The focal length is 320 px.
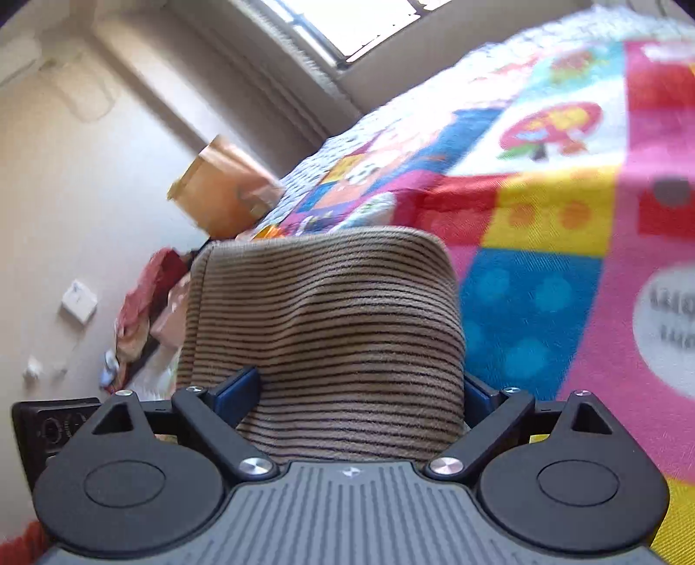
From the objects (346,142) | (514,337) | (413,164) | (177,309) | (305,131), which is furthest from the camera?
(305,131)

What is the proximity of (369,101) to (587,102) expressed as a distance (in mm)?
2091

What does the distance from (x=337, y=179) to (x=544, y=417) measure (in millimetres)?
670

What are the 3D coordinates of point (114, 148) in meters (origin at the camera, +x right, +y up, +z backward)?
(-1.353, 0.840, -1.345)

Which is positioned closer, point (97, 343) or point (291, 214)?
point (291, 214)

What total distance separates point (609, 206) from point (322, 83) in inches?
87.93

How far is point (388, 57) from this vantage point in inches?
67.00

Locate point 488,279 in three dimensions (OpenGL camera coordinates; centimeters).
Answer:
(9.0, 1.1, -19.7)

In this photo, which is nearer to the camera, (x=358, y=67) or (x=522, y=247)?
(x=522, y=247)

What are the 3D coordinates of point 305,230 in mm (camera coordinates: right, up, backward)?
(-81, 117, -572)

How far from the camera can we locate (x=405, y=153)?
47.7 cm

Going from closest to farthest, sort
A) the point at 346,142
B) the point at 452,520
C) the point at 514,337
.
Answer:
the point at 452,520 → the point at 514,337 → the point at 346,142

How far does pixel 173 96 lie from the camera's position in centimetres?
154.3

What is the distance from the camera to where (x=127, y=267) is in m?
1.374

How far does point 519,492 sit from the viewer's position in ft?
0.151

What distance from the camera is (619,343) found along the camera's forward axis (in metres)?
0.113

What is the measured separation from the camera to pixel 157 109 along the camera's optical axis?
5.069 ft

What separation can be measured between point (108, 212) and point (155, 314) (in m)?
0.776

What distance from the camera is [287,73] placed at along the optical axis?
187.2cm

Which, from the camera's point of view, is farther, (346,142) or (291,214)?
(346,142)

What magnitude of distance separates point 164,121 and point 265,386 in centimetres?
216.9

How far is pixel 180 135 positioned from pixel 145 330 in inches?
52.21

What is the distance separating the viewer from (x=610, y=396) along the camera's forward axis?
0.338 ft
